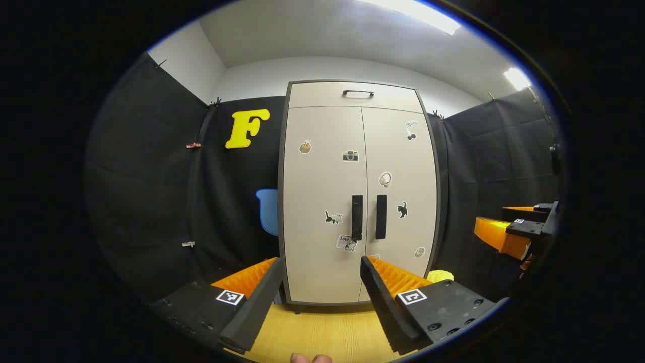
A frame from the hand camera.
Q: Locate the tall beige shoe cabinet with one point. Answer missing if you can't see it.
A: [327, 166]
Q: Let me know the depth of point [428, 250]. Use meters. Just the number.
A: 0.440
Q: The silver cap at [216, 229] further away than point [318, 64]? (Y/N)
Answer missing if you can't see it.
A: missing
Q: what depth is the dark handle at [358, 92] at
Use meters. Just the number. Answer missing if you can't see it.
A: 0.511
